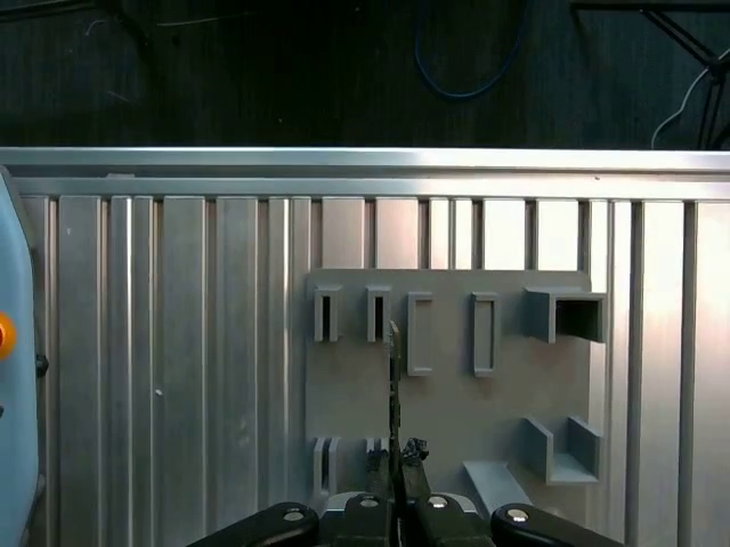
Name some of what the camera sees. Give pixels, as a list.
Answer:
- ram stick (394, 377)

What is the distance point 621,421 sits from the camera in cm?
33.5

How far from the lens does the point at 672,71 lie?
111.7 cm

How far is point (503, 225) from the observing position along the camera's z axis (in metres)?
0.33

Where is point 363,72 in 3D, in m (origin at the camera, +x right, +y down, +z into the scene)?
(0.000, -0.512, 1.111)

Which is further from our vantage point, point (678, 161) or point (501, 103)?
point (501, 103)

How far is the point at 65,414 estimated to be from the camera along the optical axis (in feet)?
1.10

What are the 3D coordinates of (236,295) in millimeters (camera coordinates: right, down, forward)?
(-93, 12, 333)

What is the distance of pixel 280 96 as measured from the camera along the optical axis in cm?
110.7

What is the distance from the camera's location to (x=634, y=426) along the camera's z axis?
336 millimetres

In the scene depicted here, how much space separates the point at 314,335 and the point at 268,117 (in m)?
0.92

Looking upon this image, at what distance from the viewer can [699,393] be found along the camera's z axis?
336 millimetres

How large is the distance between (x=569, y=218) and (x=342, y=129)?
86.5 cm

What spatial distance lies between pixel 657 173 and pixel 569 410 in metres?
0.19

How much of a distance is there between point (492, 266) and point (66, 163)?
0.32m

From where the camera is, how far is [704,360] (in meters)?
0.34
